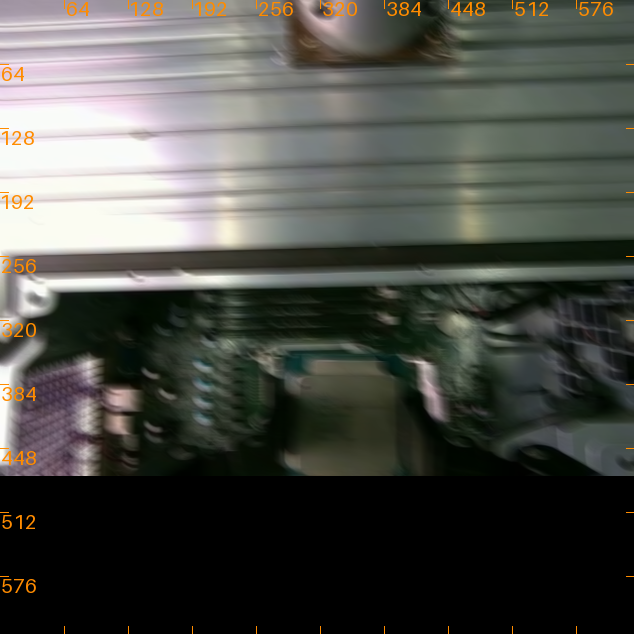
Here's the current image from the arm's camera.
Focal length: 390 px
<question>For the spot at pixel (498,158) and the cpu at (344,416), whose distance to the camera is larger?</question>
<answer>spot at pixel (498,158)</answer>
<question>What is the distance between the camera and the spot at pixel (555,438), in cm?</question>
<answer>24.5</answer>
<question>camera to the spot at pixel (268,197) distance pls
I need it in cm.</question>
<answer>37.5</answer>
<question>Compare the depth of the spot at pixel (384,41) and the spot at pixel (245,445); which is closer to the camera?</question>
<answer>spot at pixel (245,445)</answer>
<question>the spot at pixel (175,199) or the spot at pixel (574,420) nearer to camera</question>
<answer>spot at pixel (574,420)</answer>
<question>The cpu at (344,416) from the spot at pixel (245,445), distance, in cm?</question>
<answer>5.6</answer>
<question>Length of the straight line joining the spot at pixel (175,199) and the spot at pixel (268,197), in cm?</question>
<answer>9.1</answer>
